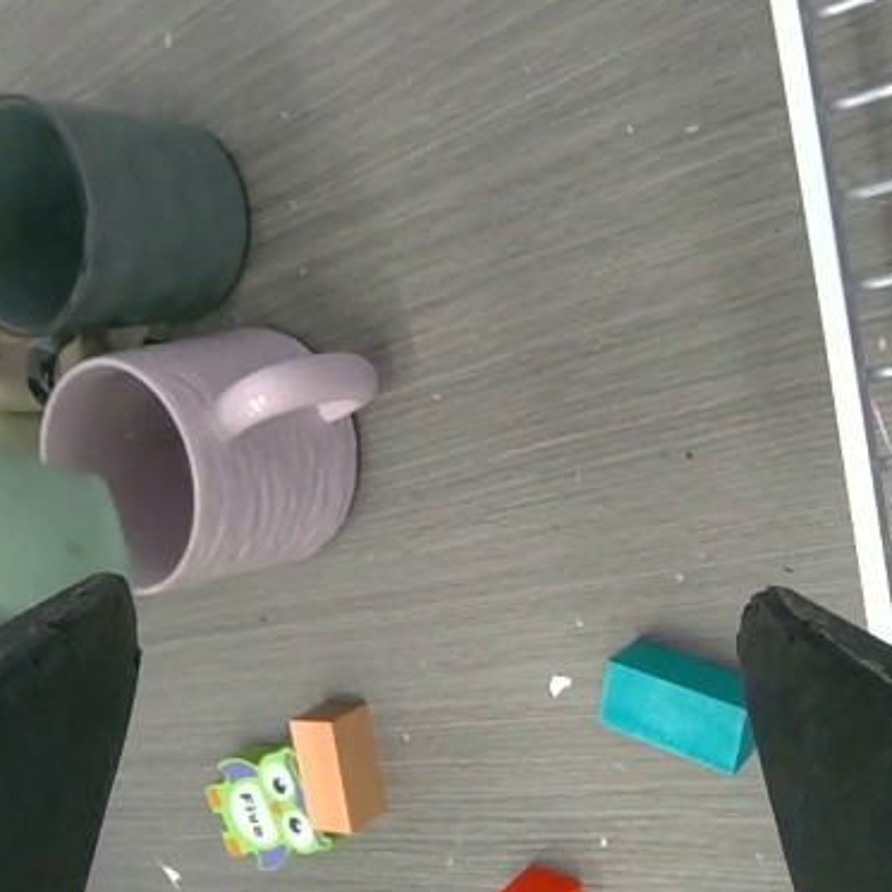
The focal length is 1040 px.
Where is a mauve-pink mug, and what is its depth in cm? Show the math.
Position in the image: (204, 422)
Opposite edges: (194, 341), (240, 573)
Span in the image = √((240 − 194)² + (573 − 341)²) = 237 px
Real span ≈ 9.0 cm
Distance = focal length × real span ÷ span in the image = 1040 × 9.0 ÷ 237 = 39.5 cm
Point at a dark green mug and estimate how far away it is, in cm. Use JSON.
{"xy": [99, 211], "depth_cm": 36.9}
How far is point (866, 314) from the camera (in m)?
0.311
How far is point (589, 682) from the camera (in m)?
0.387
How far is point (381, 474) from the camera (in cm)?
42.5
